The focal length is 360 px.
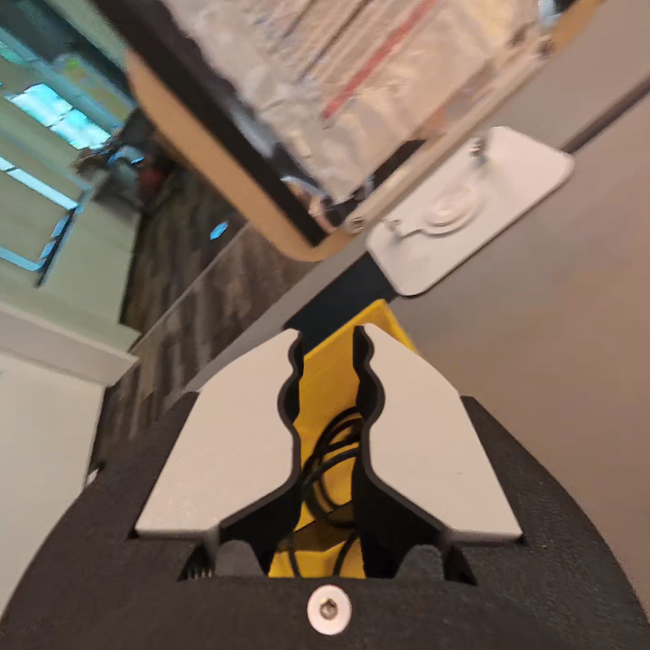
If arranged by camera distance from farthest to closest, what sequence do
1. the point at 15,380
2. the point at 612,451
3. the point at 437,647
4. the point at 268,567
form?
1. the point at 15,380
2. the point at 268,567
3. the point at 612,451
4. the point at 437,647

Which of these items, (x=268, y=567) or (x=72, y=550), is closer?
(x=72, y=550)

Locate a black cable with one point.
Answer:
(333, 442)

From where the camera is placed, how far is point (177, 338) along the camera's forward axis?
9.167 feet

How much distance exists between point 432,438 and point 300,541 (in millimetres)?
296

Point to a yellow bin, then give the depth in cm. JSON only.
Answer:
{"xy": [325, 372], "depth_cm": 37.7}

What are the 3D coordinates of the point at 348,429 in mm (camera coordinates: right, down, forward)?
(28, 123, 408)

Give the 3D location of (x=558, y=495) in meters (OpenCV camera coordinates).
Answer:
(0.045, 0.033, 0.066)

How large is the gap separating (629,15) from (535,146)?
0.185 metres

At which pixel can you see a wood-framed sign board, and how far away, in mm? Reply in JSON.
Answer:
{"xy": [323, 40], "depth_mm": 305}

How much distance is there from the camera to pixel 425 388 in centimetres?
9.5

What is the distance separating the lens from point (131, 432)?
2.573 meters

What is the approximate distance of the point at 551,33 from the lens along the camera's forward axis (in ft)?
0.987

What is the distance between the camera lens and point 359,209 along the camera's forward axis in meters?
0.347

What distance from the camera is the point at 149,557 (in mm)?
56

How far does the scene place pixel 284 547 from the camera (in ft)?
1.015

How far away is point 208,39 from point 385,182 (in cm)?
17.5

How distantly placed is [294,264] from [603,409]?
1.958 metres

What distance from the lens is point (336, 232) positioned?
363mm

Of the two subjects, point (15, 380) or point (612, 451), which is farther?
point (15, 380)
